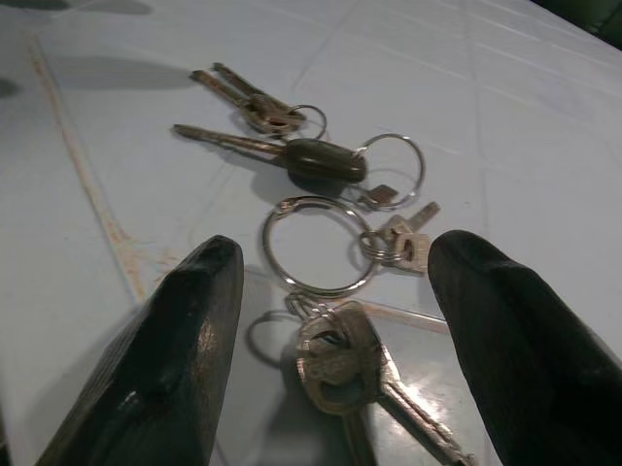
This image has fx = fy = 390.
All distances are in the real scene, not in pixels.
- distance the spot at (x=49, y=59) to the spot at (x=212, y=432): 17.4 cm.
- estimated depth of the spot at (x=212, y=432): 7.5 cm.
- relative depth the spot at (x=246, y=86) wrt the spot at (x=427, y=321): 5.4 cm.
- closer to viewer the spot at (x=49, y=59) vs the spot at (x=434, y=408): The spot at (x=434, y=408).
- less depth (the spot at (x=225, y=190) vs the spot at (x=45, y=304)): The spot at (x=45, y=304).
